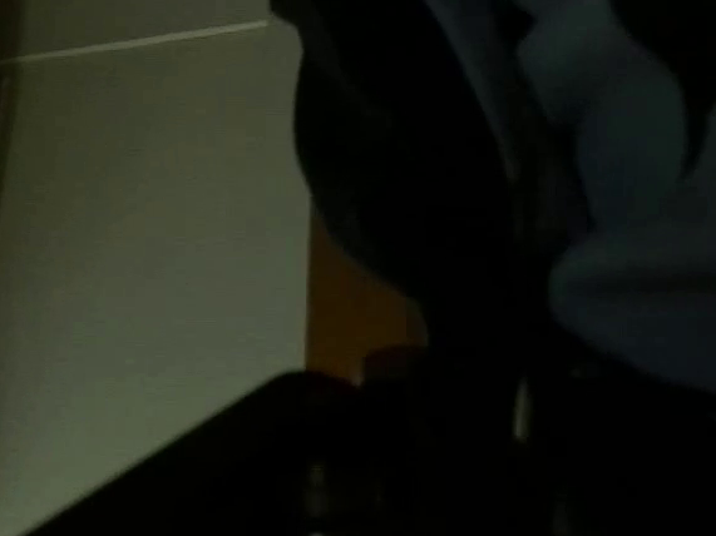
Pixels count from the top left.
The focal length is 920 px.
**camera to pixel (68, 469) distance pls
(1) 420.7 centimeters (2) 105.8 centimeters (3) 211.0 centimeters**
(2)

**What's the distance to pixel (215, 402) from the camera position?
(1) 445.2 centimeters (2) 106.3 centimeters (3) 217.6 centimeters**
(2)

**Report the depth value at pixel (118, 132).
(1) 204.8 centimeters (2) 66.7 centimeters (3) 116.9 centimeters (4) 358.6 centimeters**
(3)

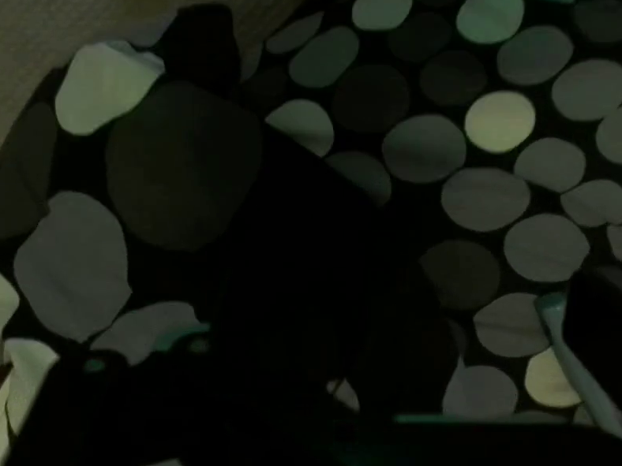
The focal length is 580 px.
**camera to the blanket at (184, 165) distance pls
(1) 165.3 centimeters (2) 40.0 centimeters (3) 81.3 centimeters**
(2)

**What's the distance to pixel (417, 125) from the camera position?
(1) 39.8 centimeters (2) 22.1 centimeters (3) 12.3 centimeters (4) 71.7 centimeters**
(1)

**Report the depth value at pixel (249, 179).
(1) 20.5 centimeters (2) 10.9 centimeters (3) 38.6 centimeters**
(3)

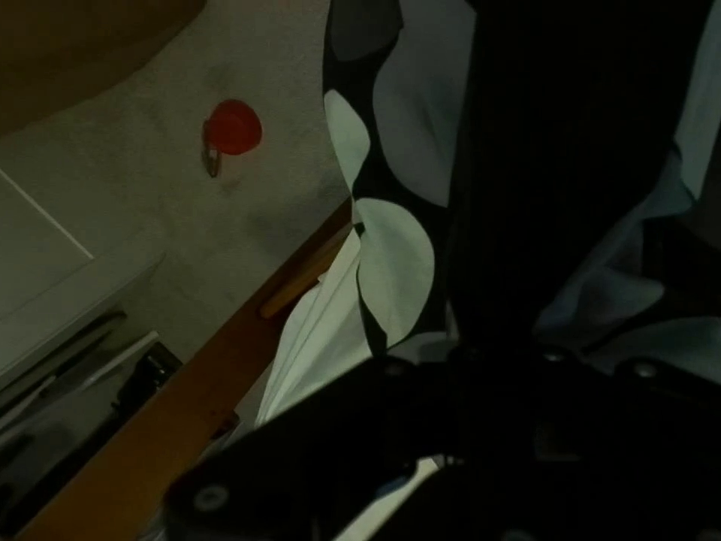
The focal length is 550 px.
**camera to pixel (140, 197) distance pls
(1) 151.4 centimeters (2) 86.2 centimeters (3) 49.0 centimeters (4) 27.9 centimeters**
(1)

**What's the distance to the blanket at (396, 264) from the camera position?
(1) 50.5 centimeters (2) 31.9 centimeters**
(2)

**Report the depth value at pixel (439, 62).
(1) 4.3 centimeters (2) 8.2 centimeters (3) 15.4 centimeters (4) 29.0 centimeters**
(4)

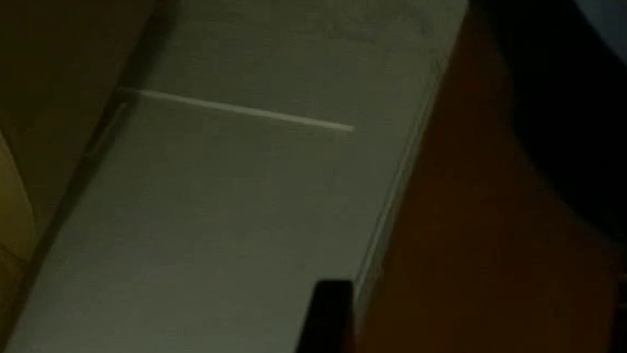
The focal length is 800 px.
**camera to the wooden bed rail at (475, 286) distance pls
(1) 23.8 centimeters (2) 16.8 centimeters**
(1)

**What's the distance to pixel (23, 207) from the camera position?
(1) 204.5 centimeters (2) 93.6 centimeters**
(2)

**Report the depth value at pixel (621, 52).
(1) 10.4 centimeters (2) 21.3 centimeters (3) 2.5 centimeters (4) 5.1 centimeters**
(2)

